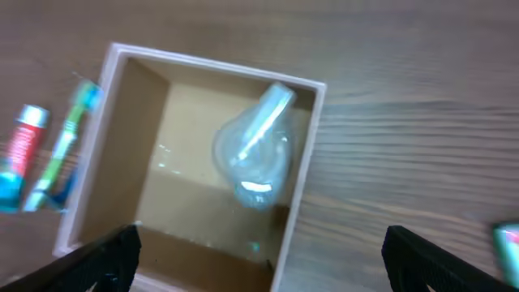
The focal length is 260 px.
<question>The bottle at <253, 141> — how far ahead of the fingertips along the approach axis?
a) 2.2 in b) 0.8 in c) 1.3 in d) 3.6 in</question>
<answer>a) 2.2 in</answer>
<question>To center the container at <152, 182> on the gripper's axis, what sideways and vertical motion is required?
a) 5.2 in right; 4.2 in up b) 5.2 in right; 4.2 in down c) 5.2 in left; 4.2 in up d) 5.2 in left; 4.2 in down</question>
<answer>d) 5.2 in left; 4.2 in down</answer>
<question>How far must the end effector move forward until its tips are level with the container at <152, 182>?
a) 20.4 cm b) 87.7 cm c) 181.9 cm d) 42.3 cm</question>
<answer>a) 20.4 cm</answer>
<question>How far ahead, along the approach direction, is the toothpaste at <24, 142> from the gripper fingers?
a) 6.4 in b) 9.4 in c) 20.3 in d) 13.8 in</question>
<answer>b) 9.4 in</answer>
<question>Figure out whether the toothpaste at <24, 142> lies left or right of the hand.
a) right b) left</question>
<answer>b) left</answer>
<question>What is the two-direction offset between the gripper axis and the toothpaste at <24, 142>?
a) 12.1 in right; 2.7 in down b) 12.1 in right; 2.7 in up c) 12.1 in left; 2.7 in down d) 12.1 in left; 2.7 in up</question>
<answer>c) 12.1 in left; 2.7 in down</answer>
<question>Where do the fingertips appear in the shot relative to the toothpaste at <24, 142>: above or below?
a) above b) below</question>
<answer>b) below</answer>
